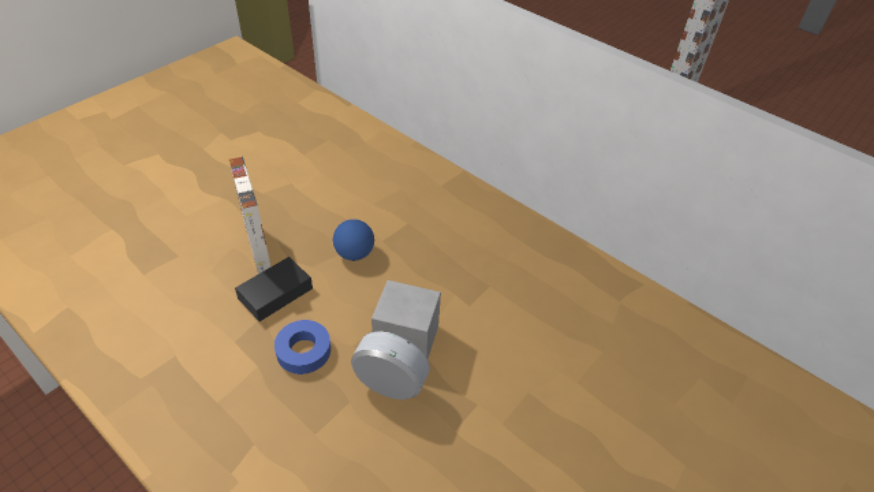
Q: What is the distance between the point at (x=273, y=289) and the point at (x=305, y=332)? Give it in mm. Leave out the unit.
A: 77
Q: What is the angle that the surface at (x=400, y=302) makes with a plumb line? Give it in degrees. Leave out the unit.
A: 90
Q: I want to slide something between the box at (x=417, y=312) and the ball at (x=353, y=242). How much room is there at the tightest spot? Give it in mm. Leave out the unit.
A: 88
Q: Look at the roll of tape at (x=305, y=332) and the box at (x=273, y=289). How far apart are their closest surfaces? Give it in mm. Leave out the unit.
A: 39
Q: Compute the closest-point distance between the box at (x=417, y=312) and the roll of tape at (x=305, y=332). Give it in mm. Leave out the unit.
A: 52
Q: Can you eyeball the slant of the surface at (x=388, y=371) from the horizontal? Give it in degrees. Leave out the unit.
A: 90
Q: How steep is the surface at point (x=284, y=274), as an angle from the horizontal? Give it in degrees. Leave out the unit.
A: 0
